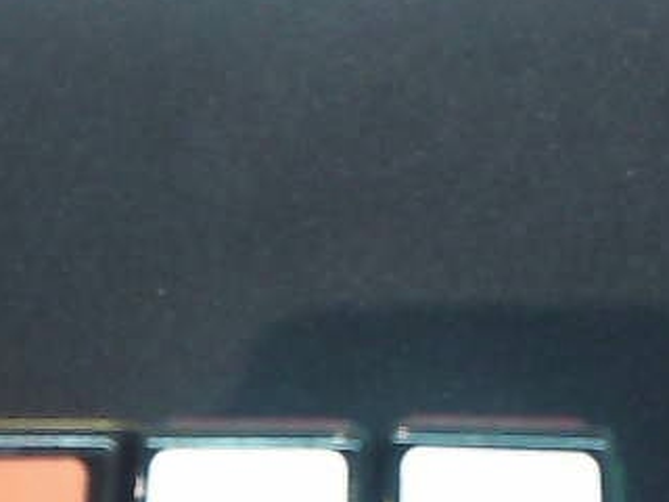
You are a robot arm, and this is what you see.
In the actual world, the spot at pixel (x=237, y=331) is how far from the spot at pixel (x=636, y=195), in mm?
69 mm
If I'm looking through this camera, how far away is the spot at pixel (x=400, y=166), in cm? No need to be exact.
16 cm
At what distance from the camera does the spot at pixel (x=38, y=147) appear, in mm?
180 mm
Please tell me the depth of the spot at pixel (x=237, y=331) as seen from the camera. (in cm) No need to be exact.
16 cm
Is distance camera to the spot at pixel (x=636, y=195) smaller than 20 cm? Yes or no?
yes
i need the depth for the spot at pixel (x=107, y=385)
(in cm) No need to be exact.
16 cm
